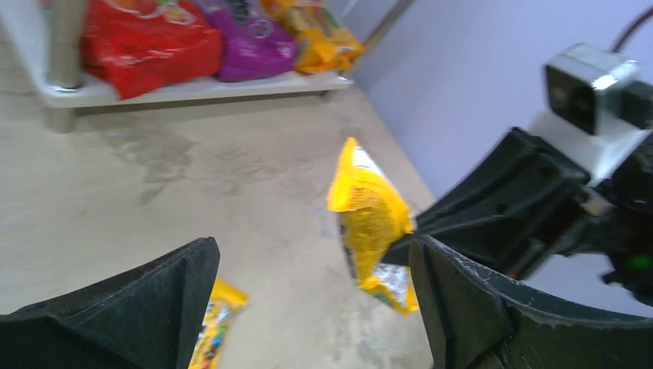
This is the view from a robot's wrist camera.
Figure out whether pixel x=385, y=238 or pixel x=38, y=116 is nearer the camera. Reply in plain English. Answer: Pixel x=385, y=238.
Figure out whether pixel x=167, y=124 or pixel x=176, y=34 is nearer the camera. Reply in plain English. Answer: Pixel x=176, y=34.
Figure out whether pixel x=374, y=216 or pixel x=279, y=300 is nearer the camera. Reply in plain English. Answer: Pixel x=374, y=216.
